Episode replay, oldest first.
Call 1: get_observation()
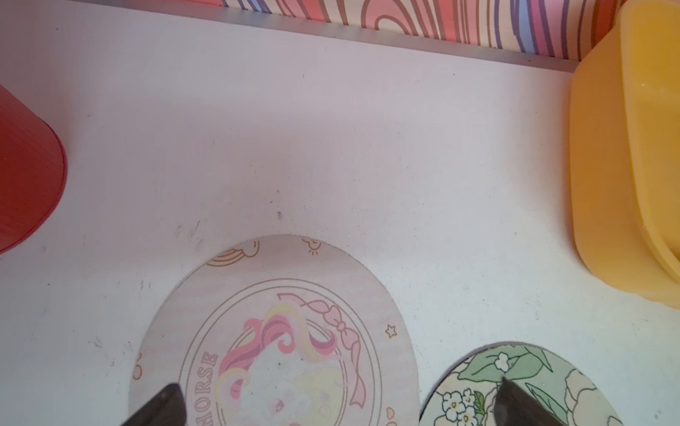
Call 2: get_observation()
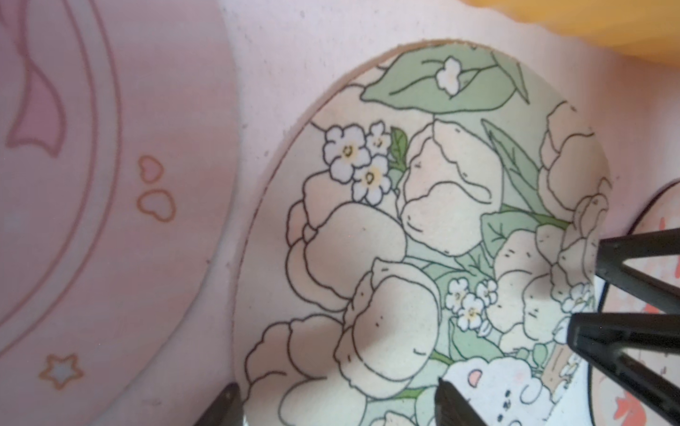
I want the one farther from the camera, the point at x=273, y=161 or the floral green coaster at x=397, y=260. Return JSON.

{"estimate": "floral green coaster at x=397, y=260"}

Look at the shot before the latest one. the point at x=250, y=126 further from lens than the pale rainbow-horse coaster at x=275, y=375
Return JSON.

{"estimate": true}

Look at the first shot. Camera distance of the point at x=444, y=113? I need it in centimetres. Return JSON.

{"estimate_cm": 28.5}

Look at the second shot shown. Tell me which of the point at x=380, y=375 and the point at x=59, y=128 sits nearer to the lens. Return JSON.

{"estimate": "point at x=59, y=128"}

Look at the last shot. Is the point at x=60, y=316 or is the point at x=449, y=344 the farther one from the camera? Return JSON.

{"estimate": "point at x=449, y=344"}

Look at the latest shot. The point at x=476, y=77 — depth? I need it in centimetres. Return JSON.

{"estimate_cm": 12.1}

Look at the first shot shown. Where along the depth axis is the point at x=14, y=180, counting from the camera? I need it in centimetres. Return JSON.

{"estimate_cm": 16.8}

